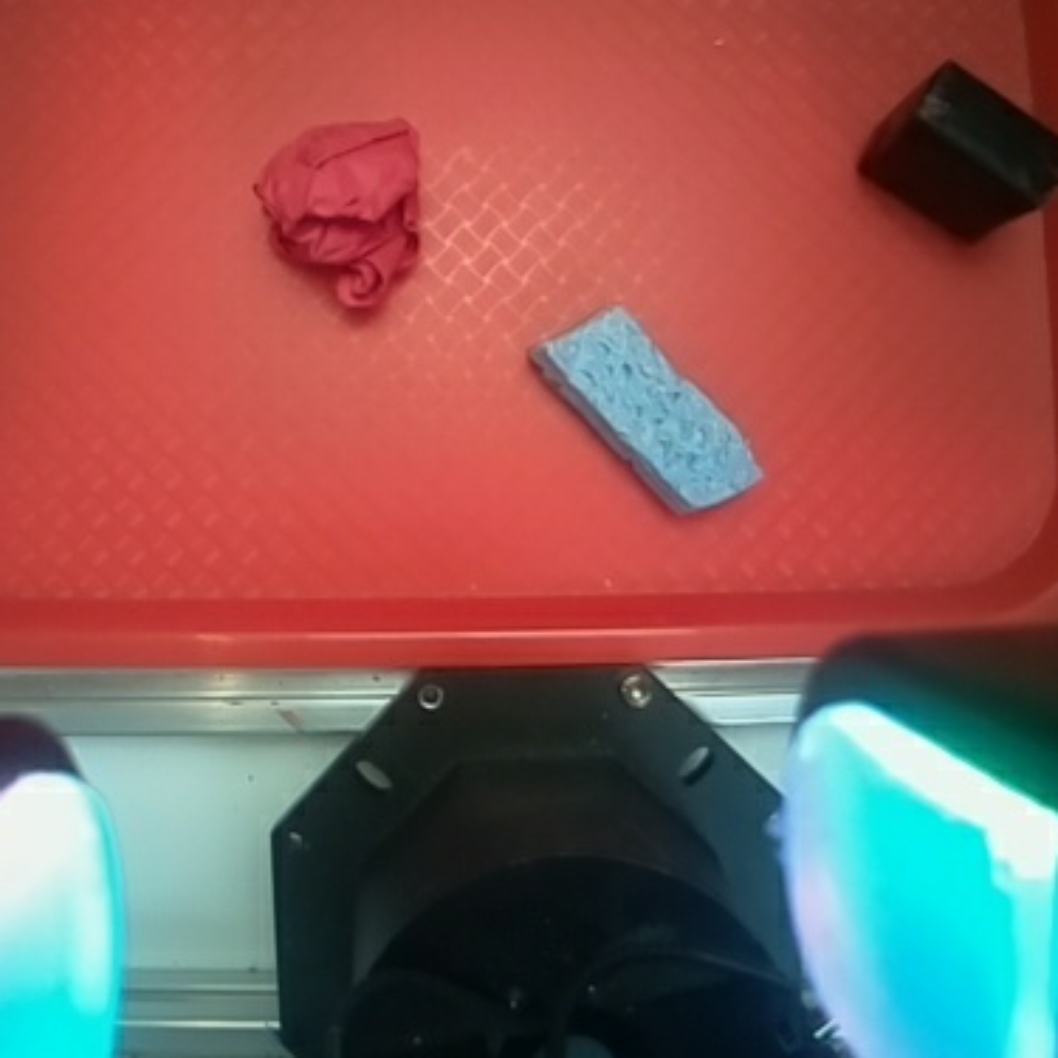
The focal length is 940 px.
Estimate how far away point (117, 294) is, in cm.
28.4
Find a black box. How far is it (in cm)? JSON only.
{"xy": [969, 148], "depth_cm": 25.4}
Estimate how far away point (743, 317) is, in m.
0.29
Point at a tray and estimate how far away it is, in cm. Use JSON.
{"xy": [167, 461], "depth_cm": 28.3}
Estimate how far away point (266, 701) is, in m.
0.28
